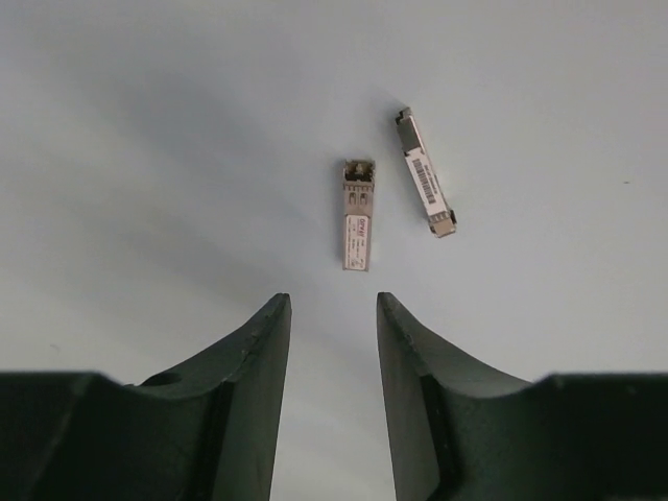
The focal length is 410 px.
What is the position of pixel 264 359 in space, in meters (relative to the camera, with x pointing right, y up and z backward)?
(-0.017, -0.025, -0.094)

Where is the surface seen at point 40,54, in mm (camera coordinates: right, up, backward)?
(-125, 83, -169)

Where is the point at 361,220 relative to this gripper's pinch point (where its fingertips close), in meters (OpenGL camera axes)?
(0.013, 0.033, -0.038)

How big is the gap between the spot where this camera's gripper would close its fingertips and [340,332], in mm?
92

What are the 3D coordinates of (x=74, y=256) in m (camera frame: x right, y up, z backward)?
(-0.147, -0.001, -0.226)

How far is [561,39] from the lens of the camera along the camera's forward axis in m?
0.147

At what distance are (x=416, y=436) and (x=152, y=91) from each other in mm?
170

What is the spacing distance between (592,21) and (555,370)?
0.596ft

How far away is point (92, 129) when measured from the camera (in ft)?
0.607

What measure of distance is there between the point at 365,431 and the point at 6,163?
0.265 meters

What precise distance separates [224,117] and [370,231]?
0.268 feet

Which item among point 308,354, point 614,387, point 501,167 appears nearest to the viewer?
point 614,387

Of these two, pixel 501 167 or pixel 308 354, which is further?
pixel 308 354

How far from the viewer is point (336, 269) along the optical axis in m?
0.213

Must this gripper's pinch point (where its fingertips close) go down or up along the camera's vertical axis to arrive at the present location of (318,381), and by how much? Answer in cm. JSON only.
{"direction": "down", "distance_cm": 6.5}

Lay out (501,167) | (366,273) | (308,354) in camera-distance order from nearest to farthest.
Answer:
1. (501,167)
2. (366,273)
3. (308,354)

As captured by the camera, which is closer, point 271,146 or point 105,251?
point 271,146

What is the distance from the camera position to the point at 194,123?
0.586 ft

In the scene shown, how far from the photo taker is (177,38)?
0.160 meters

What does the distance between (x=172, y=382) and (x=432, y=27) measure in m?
0.146

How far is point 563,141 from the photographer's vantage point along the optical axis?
0.546ft

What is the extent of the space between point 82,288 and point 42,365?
89 millimetres

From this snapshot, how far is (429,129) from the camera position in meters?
0.170

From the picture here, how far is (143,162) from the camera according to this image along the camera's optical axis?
0.191 meters

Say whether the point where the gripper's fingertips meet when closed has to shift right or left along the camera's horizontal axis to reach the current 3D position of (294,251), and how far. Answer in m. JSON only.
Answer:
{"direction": "left", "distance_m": 0.020}

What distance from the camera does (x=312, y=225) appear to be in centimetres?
20.1

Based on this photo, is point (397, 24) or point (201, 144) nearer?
point (397, 24)
